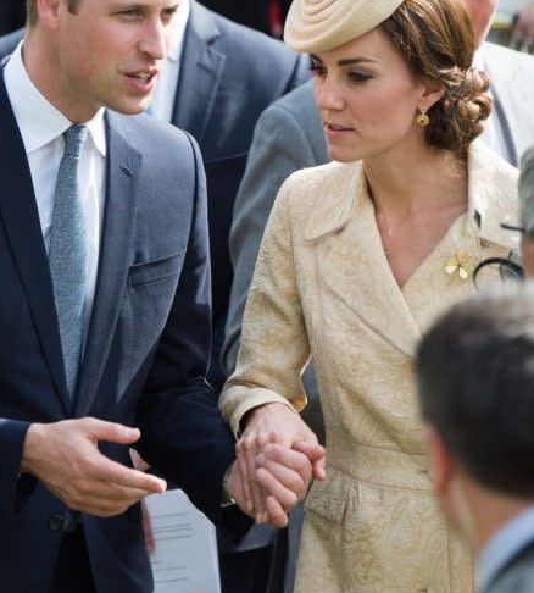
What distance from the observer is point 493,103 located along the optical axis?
8215mm

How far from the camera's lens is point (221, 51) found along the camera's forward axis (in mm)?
10371

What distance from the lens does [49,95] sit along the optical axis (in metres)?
7.72

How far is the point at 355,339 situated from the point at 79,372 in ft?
1.90

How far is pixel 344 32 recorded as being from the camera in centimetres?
741

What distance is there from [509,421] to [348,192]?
11.0 feet

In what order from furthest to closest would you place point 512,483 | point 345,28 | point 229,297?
point 229,297
point 345,28
point 512,483

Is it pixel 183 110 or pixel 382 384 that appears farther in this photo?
pixel 183 110

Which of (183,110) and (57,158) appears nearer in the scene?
(57,158)

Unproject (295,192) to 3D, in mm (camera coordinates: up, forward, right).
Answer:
(221, 7914, 61)

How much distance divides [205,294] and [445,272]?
3.16 ft

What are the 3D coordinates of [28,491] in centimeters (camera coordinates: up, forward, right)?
(-39, 745, -48)

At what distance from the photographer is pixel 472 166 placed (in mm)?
7563

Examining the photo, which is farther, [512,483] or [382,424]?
[382,424]

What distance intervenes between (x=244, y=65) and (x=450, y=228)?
297 centimetres

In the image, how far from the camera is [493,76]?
9.02m

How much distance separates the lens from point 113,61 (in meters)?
7.71

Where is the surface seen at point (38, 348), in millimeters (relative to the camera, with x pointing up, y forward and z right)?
(-104, 7449, -457)

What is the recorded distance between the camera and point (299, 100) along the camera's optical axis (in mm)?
9031

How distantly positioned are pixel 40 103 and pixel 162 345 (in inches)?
28.9

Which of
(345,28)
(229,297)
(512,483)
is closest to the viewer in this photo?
(512,483)

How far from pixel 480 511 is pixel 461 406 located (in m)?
0.16

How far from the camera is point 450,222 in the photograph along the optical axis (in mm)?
7543
